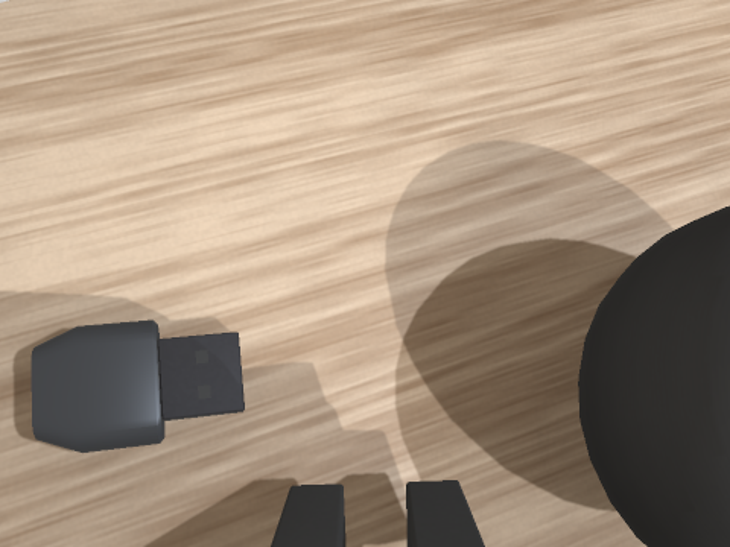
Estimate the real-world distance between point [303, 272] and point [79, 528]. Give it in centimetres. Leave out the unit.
5.1

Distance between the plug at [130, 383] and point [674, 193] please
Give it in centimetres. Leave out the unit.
10.5

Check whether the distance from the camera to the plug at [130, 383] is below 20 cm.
Yep.

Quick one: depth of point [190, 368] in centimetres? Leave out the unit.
10.6

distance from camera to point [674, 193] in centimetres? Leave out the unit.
13.6

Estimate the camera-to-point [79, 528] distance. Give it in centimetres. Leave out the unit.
10.3

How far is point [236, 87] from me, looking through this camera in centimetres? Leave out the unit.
12.5

